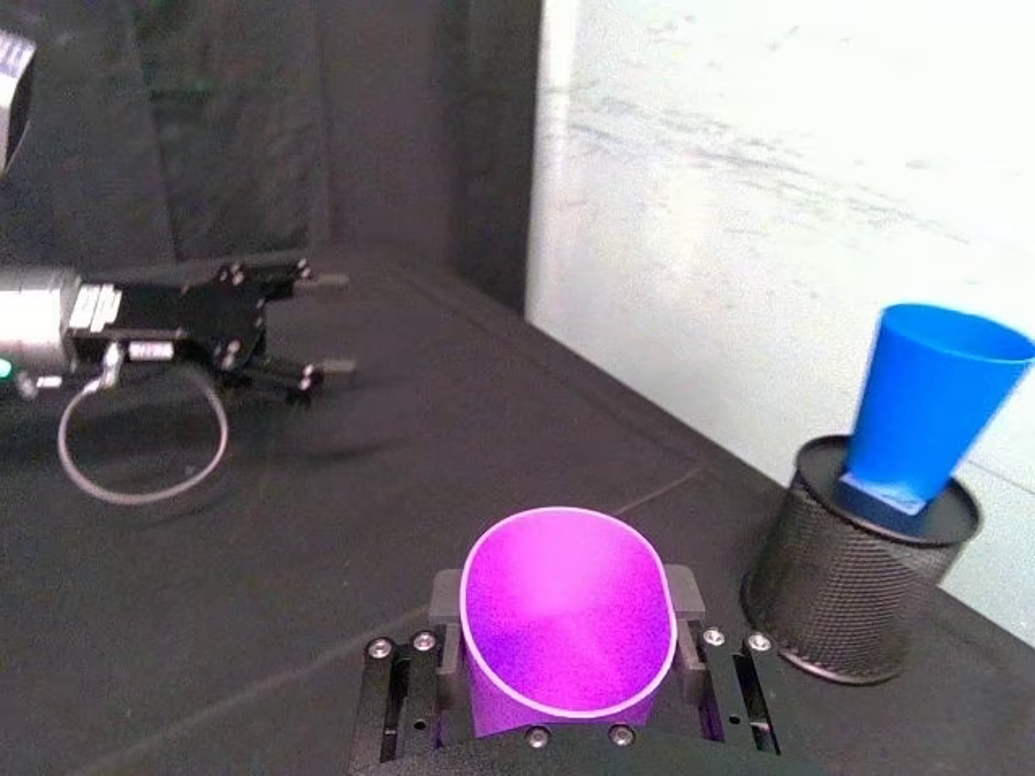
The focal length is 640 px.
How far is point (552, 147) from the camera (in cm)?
101.4
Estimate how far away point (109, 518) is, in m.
0.381
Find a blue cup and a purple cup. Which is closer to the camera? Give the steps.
Blue cup: at (946, 367), depth ≈ 26.4 cm
Purple cup: at (566, 602), depth ≈ 17.3 cm
Compare the depths: 17.3 < 26.4
Closer: purple cup
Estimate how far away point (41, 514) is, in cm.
37.9
